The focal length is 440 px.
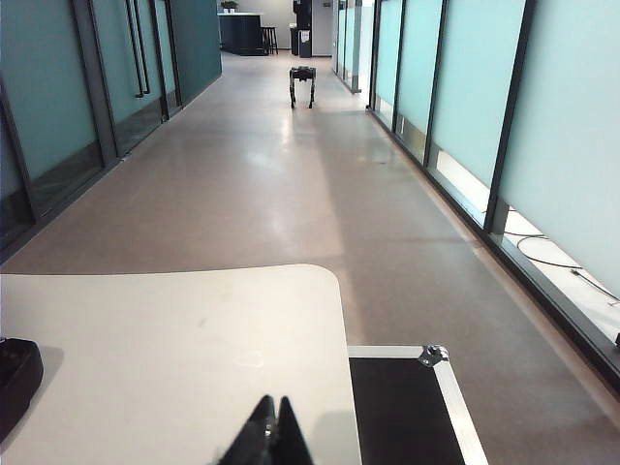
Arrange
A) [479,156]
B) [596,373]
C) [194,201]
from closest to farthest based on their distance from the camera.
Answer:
[596,373] < [479,156] < [194,201]

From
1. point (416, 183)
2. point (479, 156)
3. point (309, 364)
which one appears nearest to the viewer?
point (309, 364)

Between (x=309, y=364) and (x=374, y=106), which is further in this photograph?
(x=374, y=106)

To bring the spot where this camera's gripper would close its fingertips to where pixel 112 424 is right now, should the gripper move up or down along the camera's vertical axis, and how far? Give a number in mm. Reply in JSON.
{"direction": "down", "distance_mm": 126}

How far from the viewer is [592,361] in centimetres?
143.9

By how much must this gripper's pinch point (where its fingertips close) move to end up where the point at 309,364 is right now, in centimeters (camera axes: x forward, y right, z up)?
(34.4, 0.3, -9.6)

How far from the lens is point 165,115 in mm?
4516

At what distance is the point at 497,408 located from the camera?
1.28 metres

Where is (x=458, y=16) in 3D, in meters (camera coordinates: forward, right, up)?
(2.560, 0.827, 1.238)

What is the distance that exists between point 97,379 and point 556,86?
5.827 ft

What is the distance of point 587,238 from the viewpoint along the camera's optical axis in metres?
1.50

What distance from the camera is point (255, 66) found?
7315 millimetres

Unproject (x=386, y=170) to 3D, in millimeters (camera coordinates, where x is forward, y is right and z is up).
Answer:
(3300, 528, 458)

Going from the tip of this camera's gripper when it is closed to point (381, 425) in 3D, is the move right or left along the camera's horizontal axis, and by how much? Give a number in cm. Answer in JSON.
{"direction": "right", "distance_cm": 9.0}

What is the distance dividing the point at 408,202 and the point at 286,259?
3.334 feet

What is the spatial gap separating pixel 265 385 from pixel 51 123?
103.11 inches

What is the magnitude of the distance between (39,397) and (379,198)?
8.206 feet

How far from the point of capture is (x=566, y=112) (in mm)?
1585

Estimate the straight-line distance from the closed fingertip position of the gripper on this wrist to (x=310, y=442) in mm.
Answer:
295

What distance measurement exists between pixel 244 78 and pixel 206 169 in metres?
3.83

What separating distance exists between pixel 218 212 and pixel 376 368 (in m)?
2.04

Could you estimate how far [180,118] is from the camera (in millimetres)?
4727

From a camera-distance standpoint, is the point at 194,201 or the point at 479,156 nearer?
the point at 479,156

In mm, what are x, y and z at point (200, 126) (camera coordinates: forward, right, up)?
(4453, -1166, 1056)

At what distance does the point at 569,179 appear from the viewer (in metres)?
1.58

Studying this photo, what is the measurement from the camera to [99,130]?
3065 mm

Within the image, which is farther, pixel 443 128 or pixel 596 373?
pixel 443 128
